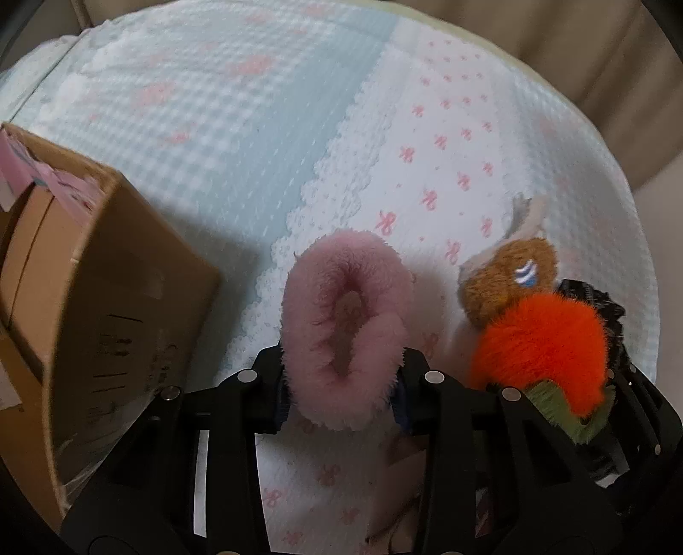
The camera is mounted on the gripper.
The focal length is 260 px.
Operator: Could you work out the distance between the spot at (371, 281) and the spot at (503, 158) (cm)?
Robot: 20.0 centimeters
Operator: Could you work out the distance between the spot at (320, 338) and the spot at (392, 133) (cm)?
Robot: 16.3 centimeters
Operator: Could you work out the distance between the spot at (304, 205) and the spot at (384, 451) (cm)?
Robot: 14.9 centimeters
